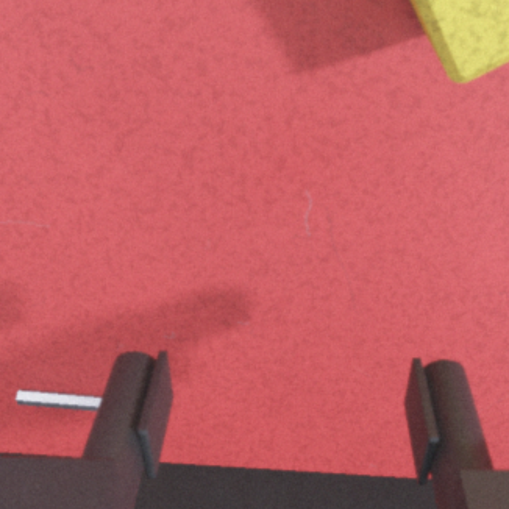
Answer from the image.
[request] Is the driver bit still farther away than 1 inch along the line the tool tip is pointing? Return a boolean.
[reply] True
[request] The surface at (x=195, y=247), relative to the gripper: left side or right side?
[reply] left
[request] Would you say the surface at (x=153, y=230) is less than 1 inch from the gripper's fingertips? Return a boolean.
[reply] False
